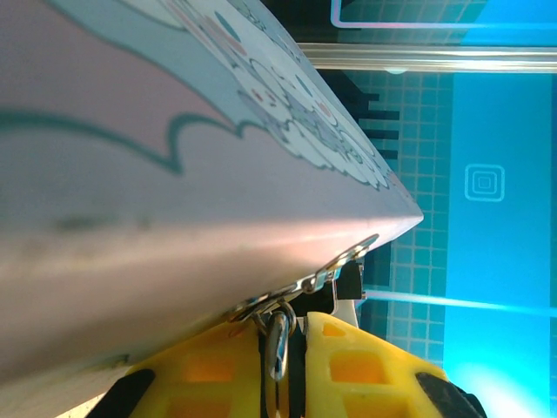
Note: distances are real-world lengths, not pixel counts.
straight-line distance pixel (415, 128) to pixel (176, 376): 749 millimeters
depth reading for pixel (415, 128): 714 millimeters
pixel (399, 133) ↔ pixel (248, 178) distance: 732 millimeters
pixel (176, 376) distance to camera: 62 millimeters
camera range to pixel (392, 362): 66 millimeters
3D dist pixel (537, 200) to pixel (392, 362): 780 millimeters
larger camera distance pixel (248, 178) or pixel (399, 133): Pixel (399, 133)
